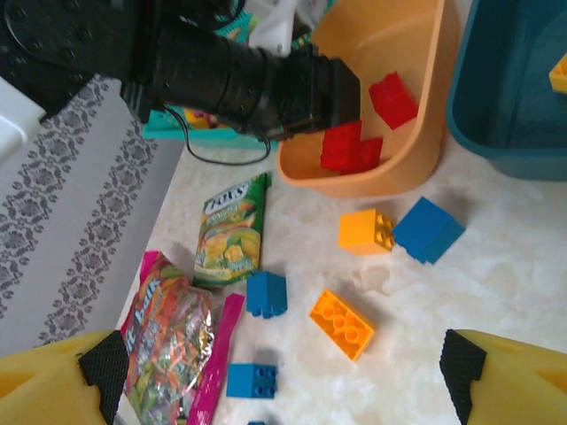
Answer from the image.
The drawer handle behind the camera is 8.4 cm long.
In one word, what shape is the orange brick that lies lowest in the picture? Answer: Rectangular
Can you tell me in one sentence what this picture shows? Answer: A black robotic device reaches over a pale tabletop with colourful toy bricks, shiny packets, and plastic containers.
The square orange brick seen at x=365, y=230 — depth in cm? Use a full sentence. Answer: The distance between the lens and the square orange brick seen at x=365, y=230 is 30.6cm.
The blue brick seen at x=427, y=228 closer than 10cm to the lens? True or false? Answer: false
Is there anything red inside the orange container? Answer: Yes, there is.
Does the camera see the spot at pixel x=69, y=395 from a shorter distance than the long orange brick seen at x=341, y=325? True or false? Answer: true
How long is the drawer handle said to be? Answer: 8.4 cm
